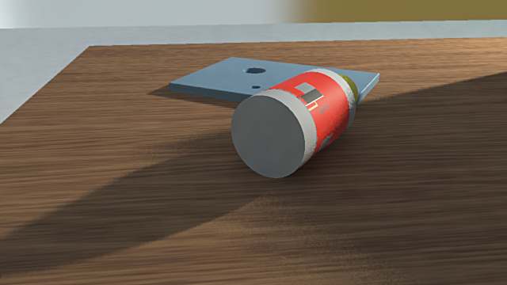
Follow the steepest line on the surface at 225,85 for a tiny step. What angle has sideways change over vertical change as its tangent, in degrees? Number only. 90
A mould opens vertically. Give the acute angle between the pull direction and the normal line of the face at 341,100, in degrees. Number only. 62
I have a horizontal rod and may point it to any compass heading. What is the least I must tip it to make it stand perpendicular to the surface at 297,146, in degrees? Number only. 0
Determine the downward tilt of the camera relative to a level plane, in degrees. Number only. 23
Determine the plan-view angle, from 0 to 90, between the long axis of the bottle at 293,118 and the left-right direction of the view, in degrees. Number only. 56
